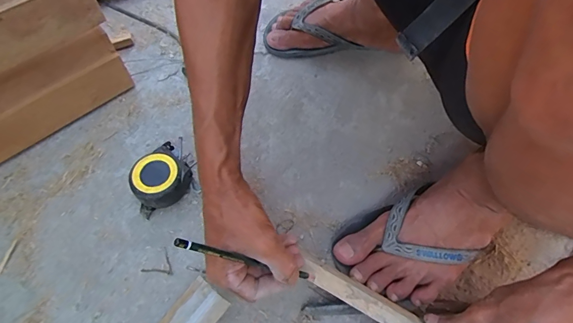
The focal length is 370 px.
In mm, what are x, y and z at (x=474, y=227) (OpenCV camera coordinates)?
(214, 74, 421)

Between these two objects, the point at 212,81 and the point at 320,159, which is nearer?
the point at 212,81

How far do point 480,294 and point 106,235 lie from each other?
46.8 cm

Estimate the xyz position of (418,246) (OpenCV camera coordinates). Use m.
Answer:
(0.151, 0.098, 0.424)

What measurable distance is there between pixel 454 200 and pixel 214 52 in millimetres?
303

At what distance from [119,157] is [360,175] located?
342 millimetres

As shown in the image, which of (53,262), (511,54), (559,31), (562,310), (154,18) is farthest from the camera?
(154,18)

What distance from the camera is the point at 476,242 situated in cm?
43.1

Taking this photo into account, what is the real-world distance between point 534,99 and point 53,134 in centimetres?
59.5

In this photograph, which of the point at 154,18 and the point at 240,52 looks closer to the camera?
the point at 240,52

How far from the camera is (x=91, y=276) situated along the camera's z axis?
1.494 ft

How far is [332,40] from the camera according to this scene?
0.585 meters

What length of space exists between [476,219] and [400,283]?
112 millimetres

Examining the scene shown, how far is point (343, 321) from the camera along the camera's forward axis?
0.431 meters

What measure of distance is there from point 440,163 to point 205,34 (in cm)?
36.9

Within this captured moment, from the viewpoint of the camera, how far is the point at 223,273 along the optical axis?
35.8 centimetres

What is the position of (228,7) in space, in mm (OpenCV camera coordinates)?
(-51, -136, 327)

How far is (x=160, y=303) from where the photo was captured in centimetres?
44.0

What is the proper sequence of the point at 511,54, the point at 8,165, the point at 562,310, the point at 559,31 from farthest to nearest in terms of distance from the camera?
the point at 8,165
the point at 562,310
the point at 511,54
the point at 559,31

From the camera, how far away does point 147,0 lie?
26.62 inches

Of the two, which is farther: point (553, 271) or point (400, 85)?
point (400, 85)

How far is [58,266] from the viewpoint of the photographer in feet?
1.504

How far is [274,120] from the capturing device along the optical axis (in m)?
0.562
